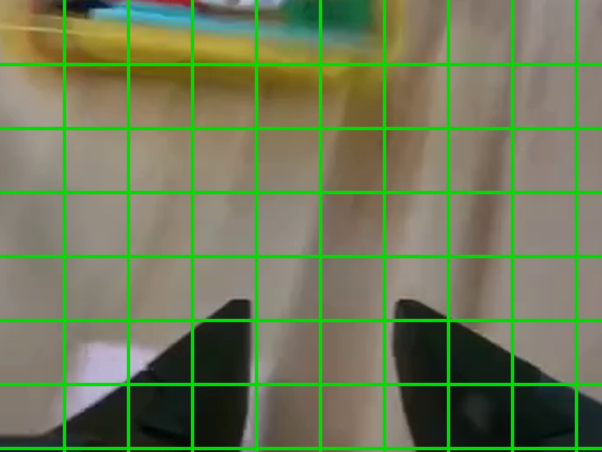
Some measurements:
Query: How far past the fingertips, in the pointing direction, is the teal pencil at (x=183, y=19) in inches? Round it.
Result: 8
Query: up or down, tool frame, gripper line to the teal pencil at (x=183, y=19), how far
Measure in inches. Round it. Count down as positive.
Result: -2
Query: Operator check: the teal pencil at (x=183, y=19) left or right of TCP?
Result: left
